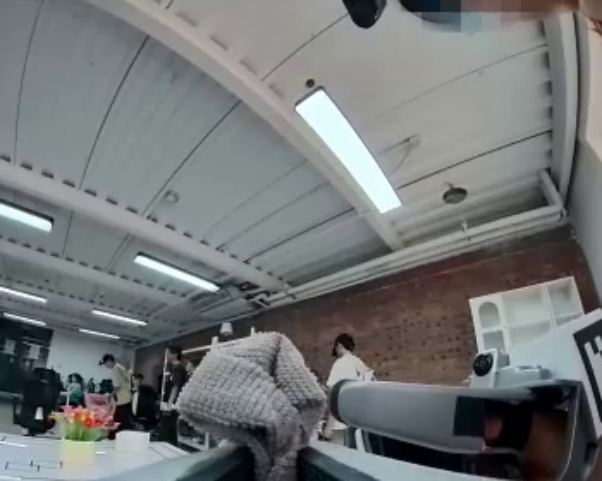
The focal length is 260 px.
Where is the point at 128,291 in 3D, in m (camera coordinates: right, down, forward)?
(-3.198, 0.798, 4.147)

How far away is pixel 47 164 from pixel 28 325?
475.6 centimetres

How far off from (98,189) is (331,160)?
2335 mm

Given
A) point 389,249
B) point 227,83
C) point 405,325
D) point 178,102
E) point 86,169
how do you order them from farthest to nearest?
point 389,249 > point 405,325 > point 86,169 > point 178,102 > point 227,83

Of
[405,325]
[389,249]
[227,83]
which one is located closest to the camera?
[227,83]

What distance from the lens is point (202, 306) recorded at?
15.070 feet

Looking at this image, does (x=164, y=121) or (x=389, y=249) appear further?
(x=389, y=249)

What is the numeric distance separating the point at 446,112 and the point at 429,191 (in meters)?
0.875

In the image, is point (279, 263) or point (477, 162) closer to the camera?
point (477, 162)

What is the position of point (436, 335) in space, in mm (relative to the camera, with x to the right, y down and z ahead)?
(1538, 987, 2633)

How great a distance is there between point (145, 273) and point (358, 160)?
3888 millimetres

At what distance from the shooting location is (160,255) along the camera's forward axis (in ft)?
11.628

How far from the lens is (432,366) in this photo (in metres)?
2.489

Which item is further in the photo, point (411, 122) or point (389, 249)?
point (389, 249)

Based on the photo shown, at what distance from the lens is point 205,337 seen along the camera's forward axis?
509.7 centimetres

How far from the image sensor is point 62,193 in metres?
2.109

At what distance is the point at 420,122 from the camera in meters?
2.005

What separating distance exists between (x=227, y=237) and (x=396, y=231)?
2074 mm

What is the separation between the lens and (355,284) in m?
3.474

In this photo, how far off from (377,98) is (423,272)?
2062 mm

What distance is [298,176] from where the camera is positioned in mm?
2488

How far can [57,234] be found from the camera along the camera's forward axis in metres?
2.840

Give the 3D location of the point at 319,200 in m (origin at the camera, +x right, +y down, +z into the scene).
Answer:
(0.187, -0.420, 2.773)
